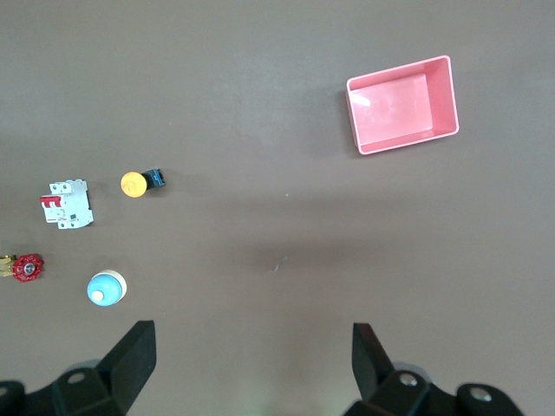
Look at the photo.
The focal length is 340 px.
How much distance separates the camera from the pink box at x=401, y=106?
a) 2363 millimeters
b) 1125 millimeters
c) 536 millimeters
c) 536 millimeters
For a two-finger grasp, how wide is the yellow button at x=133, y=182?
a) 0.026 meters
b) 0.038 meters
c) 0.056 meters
b) 0.038 meters
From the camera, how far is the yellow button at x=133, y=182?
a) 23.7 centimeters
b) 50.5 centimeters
b) 50.5 centimeters
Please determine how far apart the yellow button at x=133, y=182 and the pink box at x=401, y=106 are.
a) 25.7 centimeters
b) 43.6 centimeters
b) 43.6 centimeters
